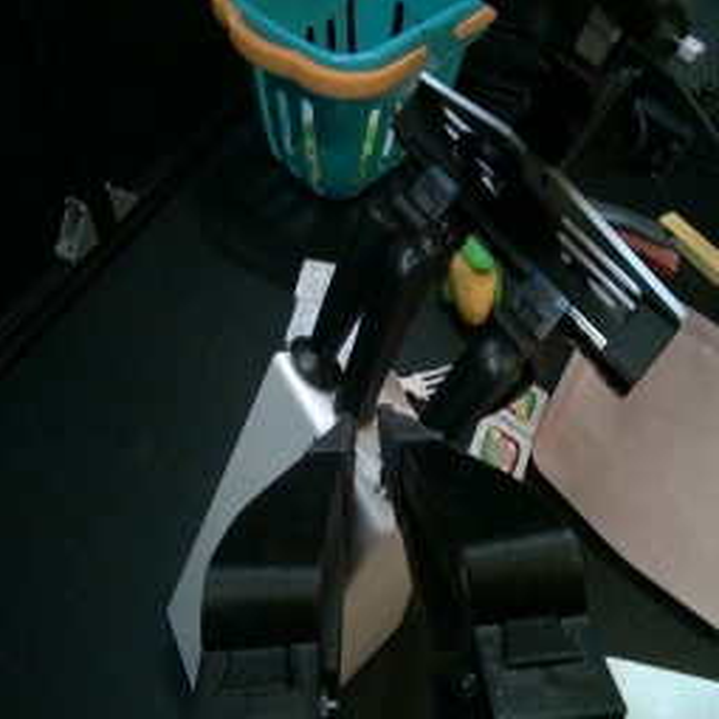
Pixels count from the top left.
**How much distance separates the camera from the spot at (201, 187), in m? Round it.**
0.38

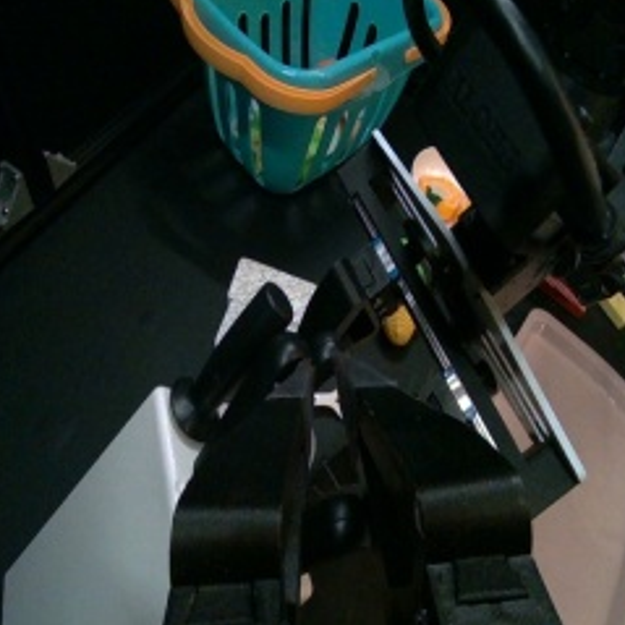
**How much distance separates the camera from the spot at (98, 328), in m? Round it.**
0.28

